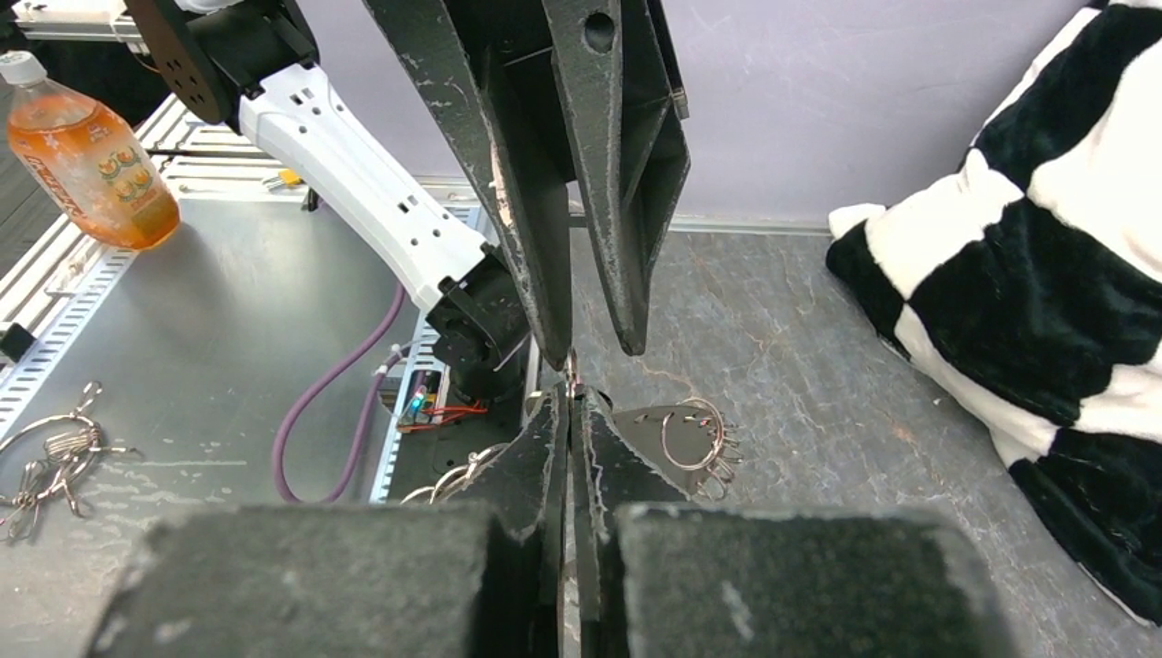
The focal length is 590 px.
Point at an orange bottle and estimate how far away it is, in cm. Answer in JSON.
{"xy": [74, 143], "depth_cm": 55.8}
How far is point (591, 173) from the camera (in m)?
0.15
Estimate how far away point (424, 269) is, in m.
0.43
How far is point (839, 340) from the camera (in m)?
0.60
